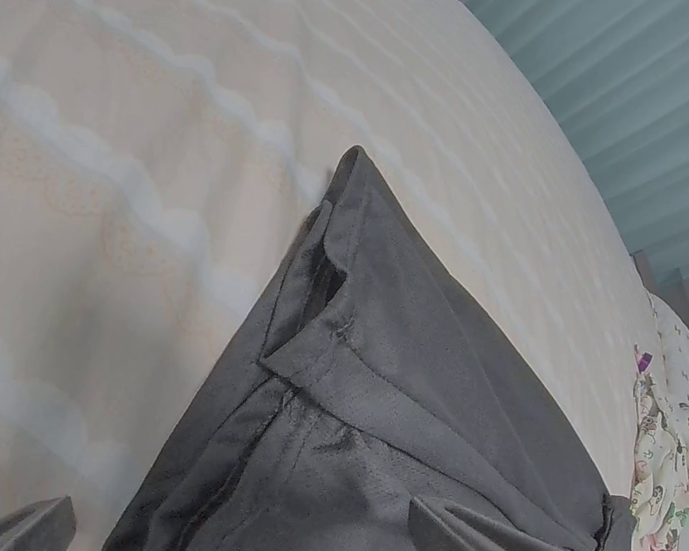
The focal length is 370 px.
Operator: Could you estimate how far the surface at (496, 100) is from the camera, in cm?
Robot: 55.4
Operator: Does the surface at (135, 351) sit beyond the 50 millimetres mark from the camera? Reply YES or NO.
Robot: YES
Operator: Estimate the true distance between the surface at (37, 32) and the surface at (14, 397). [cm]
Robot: 16.1
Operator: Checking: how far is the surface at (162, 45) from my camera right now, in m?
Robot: 0.158
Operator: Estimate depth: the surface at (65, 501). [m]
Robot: 0.064
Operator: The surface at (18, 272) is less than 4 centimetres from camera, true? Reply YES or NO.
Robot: NO
